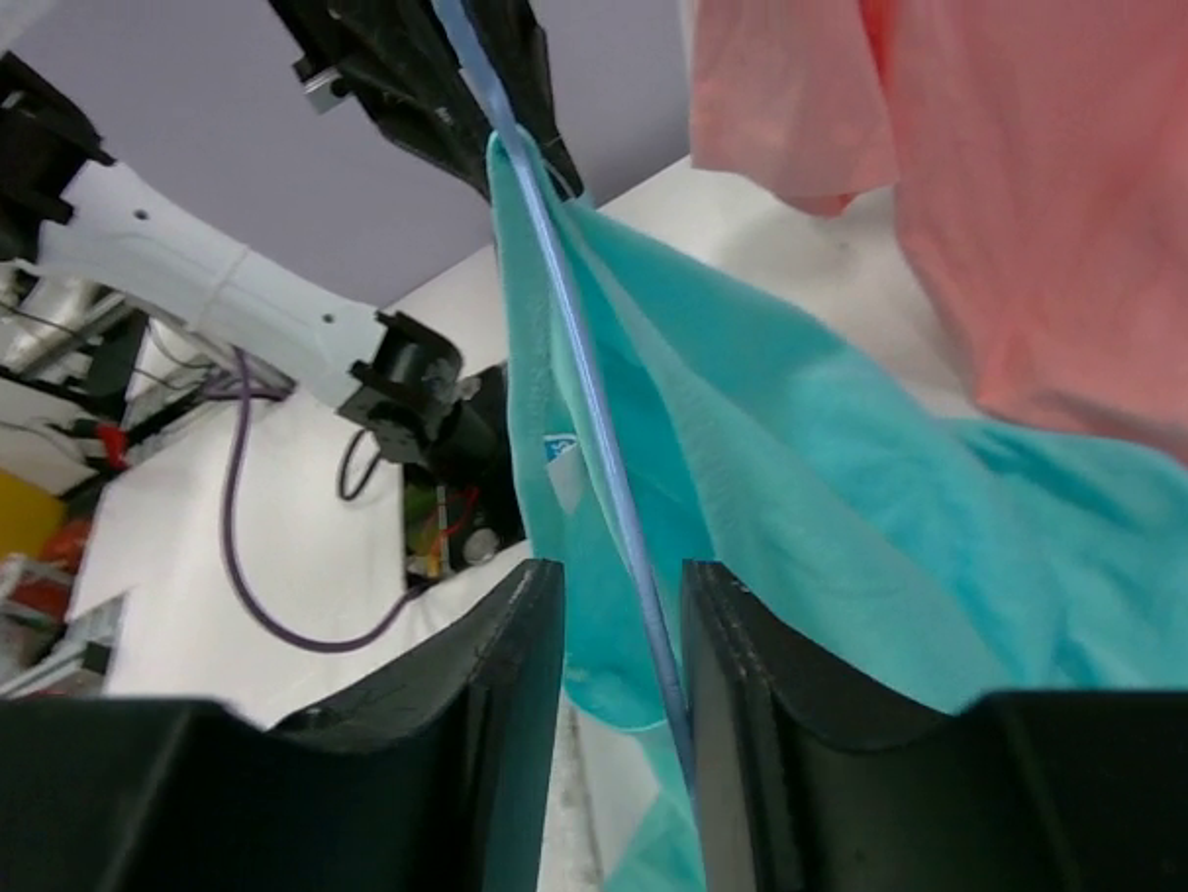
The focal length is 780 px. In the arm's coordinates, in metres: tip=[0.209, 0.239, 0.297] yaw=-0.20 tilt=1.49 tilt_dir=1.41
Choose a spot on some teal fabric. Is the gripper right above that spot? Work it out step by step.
Teal fabric: pixel (1083, 534)
Going straight down, the gripper lands at: (907, 837)
Gap right in the picture ≈ 0.116 m
Gap up in the picture ≈ 0.133 m
Picture right, in the arm's axes = (cos(yaw), sin(yaw)) = (cos(-0.20), sin(-0.20)) = (0.980, -0.199)
Picture up, in the arm's axes = (-sin(yaw), cos(yaw)) = (0.199, 0.980)
Move = gap right · picture right + gap up · picture up = 0.116 · (0.980, -0.199) + 0.133 · (0.199, 0.980) = (0.140, 0.107) m
New position = tip + move = (0.209, 0.239) + (0.140, 0.107) = (0.349, 0.346) m
Distance to move = √(0.140² + 0.107²) = 0.176 m
Lined up (within 0.02 m)? 0.176 ≥ 0.02, so no
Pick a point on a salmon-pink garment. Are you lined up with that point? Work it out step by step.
Salmon-pink garment: pixel (1069, 157)
Going straight down, the gripper lands at: (907, 837)
Gap right in the picture ≈ 0.174 m
Gap up in the picture ≈ 0.331 m
Picture right, in the arm's axes = (cos(yaw), sin(yaw)) = (cos(-0.20), sin(-0.20)) = (0.980, -0.199)
Picture up, in the arm's axes = (-sin(yaw), cos(yaw)) = (0.199, 0.980)
Move = gap right · picture right + gap up · picture up = 0.174 · (0.980, -0.199) + 0.331 · (0.199, 0.980) = (0.236, 0.290) m
New position = tip + move = (0.209, 0.239) + (0.236, 0.290) = (0.445, 0.529) m
Distance to move = √(0.236² + 0.290²) = 0.374 m
Lined up (within 0.02 m)? 0.374 ≥ 0.02, so no
